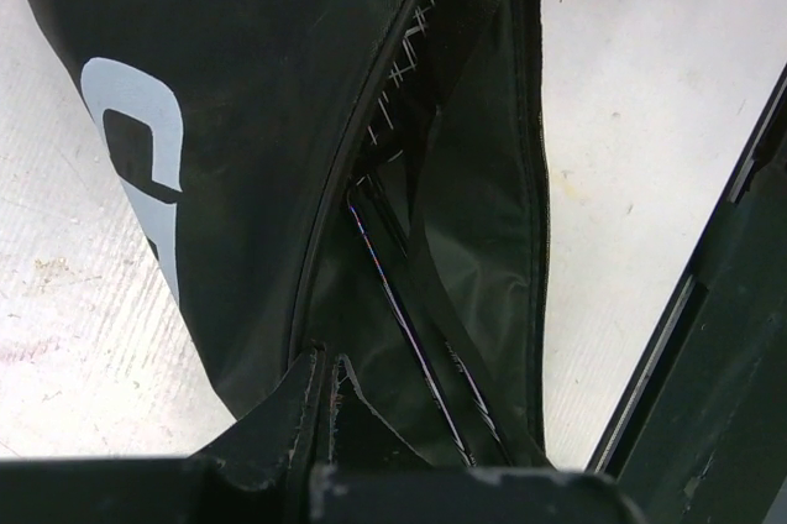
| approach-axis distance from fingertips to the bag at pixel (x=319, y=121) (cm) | 5 |
